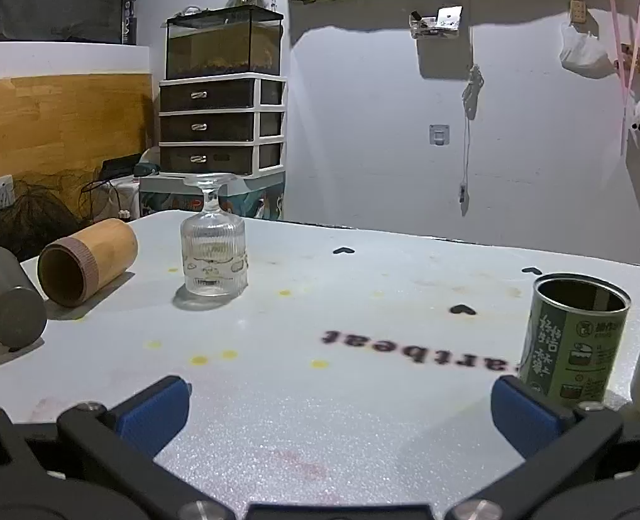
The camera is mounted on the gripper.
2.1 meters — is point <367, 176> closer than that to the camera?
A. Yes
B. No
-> A
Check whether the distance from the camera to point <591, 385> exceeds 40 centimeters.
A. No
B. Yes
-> A
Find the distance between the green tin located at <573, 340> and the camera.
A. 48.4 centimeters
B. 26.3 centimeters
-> B
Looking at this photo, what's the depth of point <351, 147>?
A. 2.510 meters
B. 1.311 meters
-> B
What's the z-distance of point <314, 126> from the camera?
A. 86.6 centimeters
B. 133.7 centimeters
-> B
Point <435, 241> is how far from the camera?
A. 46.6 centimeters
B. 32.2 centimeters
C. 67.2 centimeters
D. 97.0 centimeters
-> C
